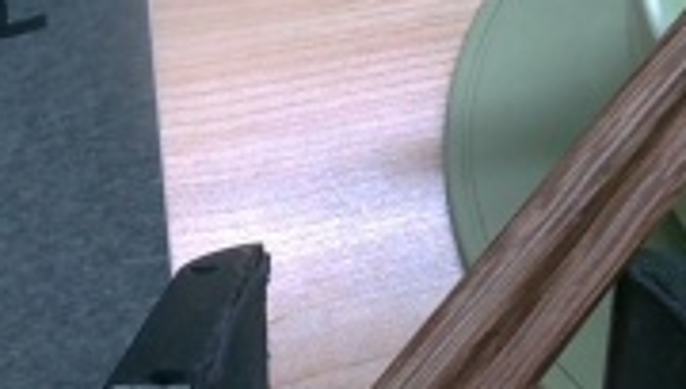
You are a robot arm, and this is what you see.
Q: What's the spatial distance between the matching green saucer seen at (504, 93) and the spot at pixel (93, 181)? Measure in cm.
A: 79.7cm or so.
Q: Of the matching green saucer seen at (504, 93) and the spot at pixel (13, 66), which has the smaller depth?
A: Going with the matching green saucer seen at (504, 93).
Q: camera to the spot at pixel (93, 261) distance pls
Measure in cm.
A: Depth: 87.8cm.
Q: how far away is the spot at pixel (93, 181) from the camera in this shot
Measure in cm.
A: Roughly 91.7cm from the viewpoint.
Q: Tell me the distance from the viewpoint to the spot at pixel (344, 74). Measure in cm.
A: The camera is 19.5cm from the spot at pixel (344, 74).
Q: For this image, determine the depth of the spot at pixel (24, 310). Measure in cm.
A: 86.1cm.
